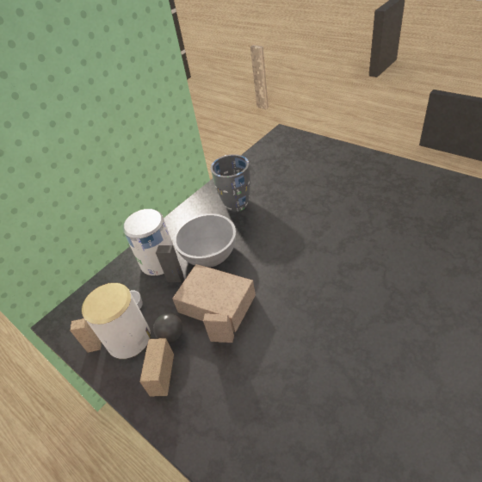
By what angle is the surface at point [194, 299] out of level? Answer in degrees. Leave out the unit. 0
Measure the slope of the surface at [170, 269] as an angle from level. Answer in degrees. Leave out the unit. 90
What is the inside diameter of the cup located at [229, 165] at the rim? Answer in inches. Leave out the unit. 2.8
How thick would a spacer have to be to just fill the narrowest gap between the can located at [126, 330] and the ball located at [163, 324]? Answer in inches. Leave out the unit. 0.5
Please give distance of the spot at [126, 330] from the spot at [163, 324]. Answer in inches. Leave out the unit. 2.3
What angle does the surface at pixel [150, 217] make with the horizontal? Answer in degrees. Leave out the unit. 0
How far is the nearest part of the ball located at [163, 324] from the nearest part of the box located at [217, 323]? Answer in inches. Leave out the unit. 1.8
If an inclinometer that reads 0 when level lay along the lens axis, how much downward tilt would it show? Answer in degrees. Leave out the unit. 45
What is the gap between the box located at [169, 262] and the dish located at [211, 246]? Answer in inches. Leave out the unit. 0.4
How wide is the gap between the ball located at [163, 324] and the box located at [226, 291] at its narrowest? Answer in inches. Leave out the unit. 0.8
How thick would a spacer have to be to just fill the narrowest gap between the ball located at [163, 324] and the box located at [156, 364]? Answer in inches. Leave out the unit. 0.5
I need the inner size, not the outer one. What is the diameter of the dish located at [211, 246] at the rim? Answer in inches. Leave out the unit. 4.3
